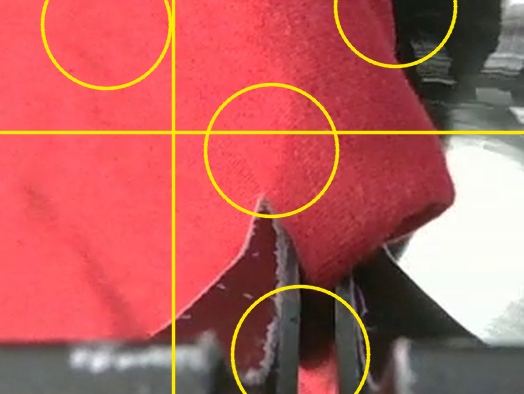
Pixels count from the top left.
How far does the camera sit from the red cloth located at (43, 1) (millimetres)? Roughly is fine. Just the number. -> 193
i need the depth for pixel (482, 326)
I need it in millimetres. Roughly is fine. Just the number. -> 204
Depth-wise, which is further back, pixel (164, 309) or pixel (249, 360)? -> pixel (164, 309)
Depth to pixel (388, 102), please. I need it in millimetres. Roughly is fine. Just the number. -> 114
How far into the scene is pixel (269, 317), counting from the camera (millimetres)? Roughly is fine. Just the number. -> 88
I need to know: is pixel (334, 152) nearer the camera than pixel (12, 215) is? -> yes
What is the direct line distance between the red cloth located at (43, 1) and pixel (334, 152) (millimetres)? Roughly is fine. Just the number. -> 116
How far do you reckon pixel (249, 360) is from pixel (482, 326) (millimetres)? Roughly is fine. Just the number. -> 147
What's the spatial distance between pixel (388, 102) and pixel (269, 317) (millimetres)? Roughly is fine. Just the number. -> 43
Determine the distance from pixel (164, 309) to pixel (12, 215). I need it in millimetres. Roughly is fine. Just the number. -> 57
